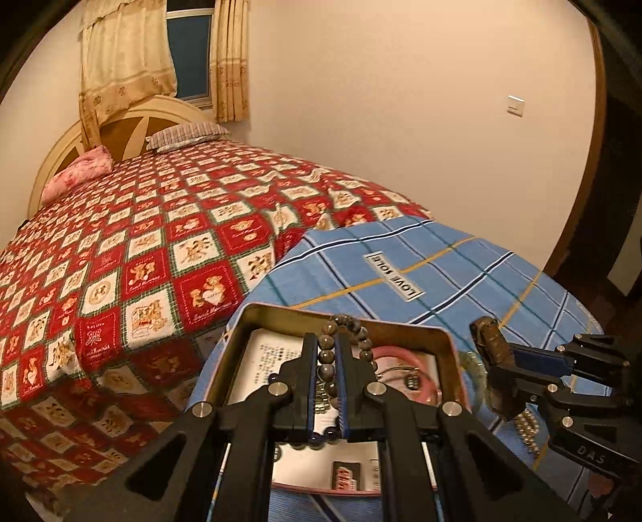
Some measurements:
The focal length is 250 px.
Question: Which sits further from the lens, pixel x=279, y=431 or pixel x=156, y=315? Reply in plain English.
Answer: That's pixel x=156, y=315.

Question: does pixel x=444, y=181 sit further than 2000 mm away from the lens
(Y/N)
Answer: N.

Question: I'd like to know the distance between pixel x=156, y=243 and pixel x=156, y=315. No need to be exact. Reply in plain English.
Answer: 172 mm or so.

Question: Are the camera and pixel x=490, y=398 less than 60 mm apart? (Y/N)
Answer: N.

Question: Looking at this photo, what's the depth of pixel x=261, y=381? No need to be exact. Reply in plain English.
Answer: Pixel x=261, y=381 sits about 203 mm away.

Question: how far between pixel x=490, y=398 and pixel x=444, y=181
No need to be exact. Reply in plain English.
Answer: Around 1400 mm, point to point.

